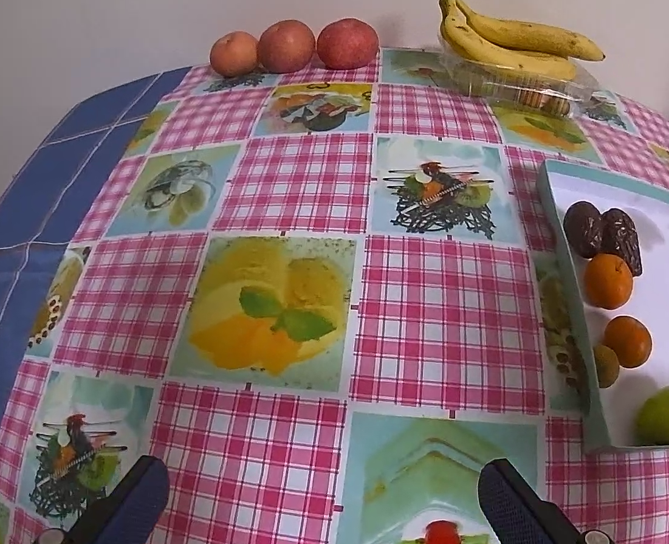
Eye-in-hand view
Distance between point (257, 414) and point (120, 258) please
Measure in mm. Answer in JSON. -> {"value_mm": 193}
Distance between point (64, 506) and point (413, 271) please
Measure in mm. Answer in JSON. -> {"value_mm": 299}
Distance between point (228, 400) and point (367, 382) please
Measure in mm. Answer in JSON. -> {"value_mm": 85}
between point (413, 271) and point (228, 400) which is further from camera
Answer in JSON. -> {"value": "point (413, 271)"}
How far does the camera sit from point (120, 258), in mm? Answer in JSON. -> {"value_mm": 290}
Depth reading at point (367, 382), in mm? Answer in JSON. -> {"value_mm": 210}
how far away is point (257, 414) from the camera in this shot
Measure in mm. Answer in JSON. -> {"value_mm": 205}
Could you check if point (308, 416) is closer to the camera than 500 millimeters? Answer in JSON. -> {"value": true}
